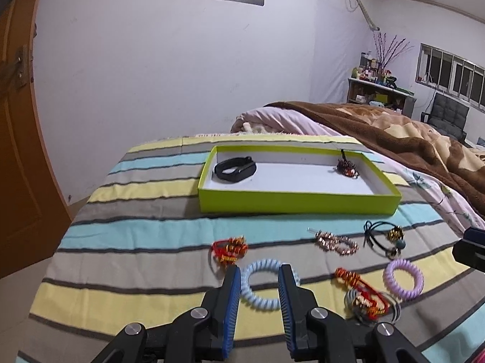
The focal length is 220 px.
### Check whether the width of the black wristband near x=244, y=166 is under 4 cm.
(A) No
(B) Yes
A

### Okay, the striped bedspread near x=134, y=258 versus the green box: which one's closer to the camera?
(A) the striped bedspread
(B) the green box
A

